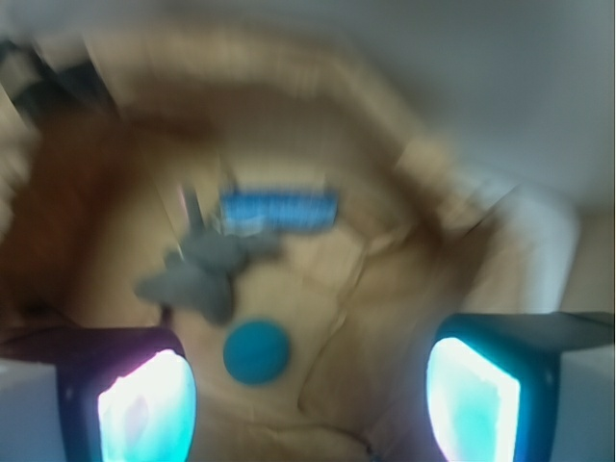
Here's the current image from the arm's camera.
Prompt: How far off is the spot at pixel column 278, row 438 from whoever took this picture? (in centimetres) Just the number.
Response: 20.4

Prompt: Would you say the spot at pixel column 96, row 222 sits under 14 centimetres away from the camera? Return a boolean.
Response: False

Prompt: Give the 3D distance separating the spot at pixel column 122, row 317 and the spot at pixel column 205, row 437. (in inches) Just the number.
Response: 3.9

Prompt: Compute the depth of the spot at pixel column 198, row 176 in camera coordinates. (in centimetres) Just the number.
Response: 22.7

